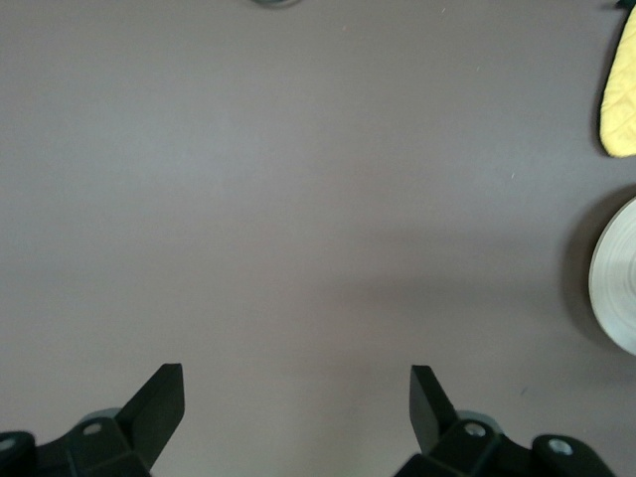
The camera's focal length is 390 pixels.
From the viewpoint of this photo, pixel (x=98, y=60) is 23.4 inches away.
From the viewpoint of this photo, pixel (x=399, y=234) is 25.1 inches away.
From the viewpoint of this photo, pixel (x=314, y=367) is 26.1 inches away.
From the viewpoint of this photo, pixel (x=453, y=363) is 26.3 inches away.
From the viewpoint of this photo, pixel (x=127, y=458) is 3.4 inches away.
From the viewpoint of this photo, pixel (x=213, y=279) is 25.2 inches away.
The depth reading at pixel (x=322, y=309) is 25.6 inches.
